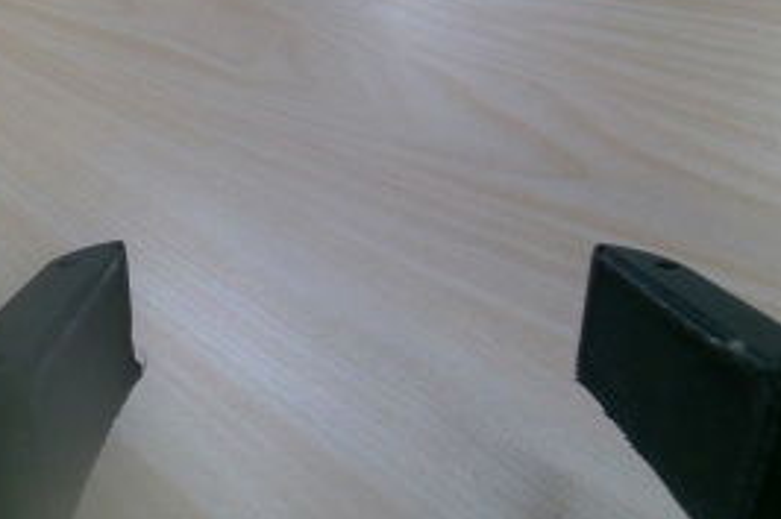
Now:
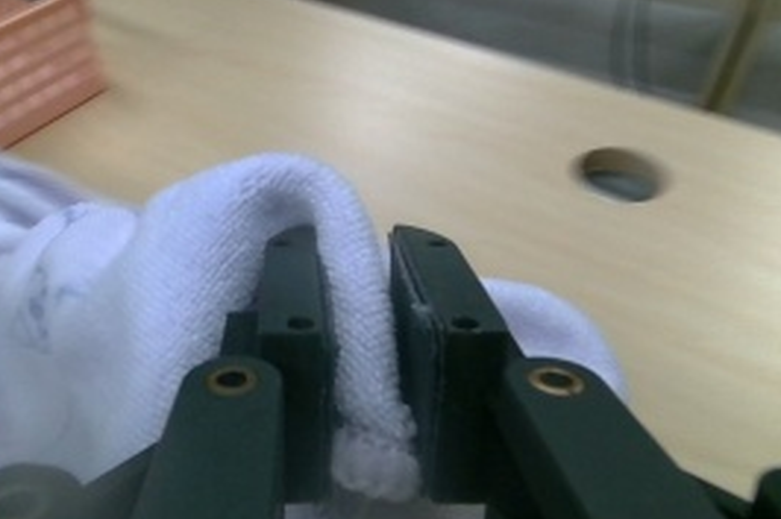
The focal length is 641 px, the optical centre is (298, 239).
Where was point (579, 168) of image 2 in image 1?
out of view
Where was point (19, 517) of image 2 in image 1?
on the gripper
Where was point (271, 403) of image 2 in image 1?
on the gripper
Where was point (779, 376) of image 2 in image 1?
out of view
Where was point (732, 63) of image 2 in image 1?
out of view
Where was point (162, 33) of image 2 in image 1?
out of view
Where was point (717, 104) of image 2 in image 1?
out of view
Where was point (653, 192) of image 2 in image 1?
out of view
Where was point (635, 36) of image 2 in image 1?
out of view
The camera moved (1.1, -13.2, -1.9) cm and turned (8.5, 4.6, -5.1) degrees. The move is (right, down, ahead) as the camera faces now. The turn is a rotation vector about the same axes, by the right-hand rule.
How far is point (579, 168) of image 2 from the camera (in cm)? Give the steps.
Match in image 1: out of view, so can't triangulate
Depth by eye ≈ 37.6 cm
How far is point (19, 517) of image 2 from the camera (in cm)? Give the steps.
Match in image 1: it moves with the camera, so can't triangulate
Depth by eye ≈ 5.5 cm
